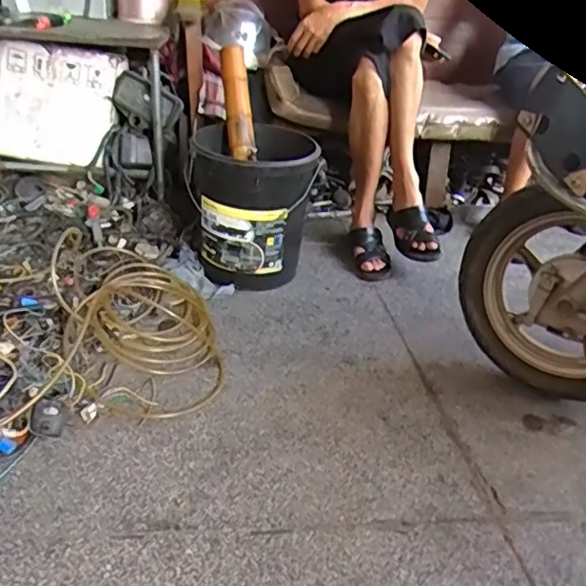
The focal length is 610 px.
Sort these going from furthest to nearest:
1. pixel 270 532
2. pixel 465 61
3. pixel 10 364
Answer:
pixel 465 61
pixel 10 364
pixel 270 532

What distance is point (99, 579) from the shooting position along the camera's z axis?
0.842 m

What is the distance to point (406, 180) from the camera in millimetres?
1809

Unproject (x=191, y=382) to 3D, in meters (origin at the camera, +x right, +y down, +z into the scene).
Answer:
(-0.203, 0.180, 1.217)

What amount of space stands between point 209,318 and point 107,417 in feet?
1.281

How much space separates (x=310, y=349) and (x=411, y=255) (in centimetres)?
53.8

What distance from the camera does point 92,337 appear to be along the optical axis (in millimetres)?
1288

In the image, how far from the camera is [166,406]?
1155 millimetres

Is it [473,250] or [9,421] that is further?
[473,250]

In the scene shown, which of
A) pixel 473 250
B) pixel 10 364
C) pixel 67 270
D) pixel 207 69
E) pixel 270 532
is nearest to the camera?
pixel 270 532

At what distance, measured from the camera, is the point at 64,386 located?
1118mm

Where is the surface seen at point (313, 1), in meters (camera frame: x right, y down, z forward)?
(0.067, -0.961, 2.003)

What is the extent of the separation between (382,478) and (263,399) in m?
0.286

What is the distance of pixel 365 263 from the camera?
5.653 feet

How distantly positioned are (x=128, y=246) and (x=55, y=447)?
72.5cm

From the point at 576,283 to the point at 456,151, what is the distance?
1118 mm

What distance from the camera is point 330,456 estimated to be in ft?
3.558

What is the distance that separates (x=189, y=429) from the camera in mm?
1104

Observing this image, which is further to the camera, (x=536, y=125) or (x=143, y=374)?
(x=143, y=374)

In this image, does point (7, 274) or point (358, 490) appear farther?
point (7, 274)

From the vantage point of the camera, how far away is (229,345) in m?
1.347

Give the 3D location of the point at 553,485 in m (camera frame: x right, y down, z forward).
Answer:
(0.458, 0.339, 1.070)

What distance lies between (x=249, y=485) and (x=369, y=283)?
0.827m
